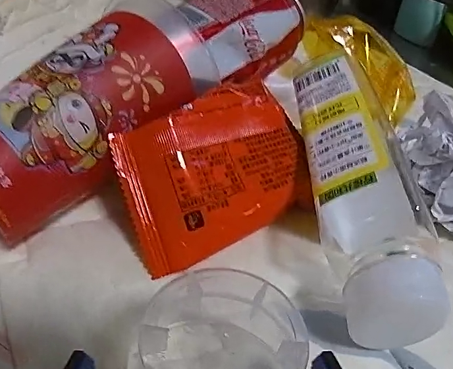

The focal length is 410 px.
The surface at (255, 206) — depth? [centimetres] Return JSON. {"estimate_cm": 17.5}
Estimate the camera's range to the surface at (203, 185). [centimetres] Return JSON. {"estimate_cm": 16.7}
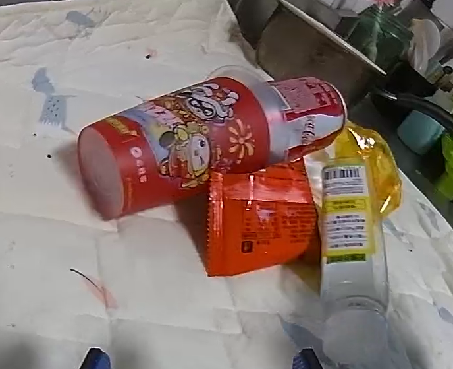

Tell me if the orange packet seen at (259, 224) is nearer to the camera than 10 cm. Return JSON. {"estimate": false}
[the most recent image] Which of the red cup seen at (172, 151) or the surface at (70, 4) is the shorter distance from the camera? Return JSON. {"estimate": "red cup seen at (172, 151)"}
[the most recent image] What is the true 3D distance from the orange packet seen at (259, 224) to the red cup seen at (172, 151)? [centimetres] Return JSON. {"estimate_cm": 7.1}
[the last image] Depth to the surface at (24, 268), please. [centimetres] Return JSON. {"estimate_cm": 18.6}
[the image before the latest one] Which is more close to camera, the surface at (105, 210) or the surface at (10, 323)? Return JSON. {"estimate": "surface at (10, 323)"}
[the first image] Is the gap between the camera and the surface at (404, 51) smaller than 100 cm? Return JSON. {"estimate": true}
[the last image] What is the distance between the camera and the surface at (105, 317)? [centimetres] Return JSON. {"estimate_cm": 18.9}
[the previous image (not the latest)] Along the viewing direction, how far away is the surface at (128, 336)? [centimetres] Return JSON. {"estimate_cm": 14.1}
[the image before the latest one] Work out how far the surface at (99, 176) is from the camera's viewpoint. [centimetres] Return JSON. {"estimate_cm": 16.9}
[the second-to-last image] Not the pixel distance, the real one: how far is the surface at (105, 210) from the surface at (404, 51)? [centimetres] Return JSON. {"estimate_cm": 48.0}
